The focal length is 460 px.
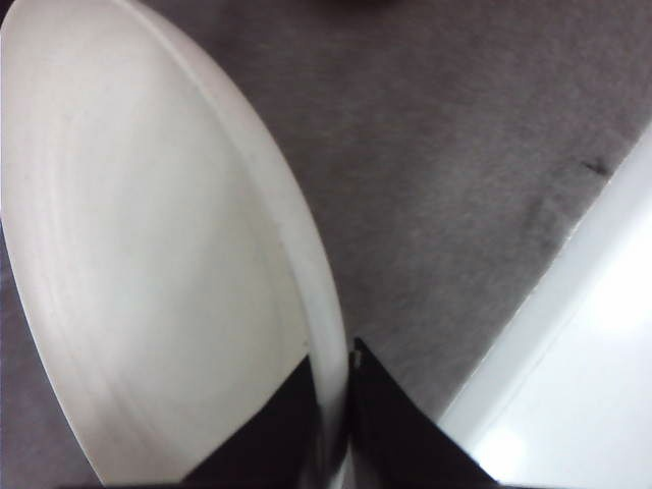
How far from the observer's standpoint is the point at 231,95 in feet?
0.283

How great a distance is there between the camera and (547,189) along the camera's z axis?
19.3 cm

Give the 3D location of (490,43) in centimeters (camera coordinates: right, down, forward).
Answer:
(6.3, -8.3, 19.4)

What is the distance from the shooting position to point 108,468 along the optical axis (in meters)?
0.210

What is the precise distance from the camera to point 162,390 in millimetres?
190

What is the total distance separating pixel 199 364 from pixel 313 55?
5.60 inches

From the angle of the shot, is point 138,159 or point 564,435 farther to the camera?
point 564,435

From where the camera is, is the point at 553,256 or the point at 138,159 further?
the point at 553,256

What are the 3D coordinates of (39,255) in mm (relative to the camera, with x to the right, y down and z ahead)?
(-142, 6, 221)

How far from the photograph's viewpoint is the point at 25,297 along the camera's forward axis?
0.231 m

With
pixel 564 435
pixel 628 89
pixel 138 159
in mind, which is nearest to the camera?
pixel 138 159

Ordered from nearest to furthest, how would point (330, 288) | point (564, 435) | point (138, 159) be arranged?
point (330, 288), point (138, 159), point (564, 435)

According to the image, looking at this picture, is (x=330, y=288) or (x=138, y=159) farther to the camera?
(x=138, y=159)

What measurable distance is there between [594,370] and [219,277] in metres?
0.159

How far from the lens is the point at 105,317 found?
20.6cm

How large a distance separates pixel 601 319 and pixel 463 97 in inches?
4.30

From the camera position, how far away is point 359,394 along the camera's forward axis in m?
0.094

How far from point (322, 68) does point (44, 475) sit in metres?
0.318

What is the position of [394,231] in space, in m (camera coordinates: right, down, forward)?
(0.026, -0.005, 0.211)

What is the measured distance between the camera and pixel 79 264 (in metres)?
0.207

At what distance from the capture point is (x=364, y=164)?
8.32 inches

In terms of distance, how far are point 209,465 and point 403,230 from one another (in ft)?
0.499

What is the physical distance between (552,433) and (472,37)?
0.572ft
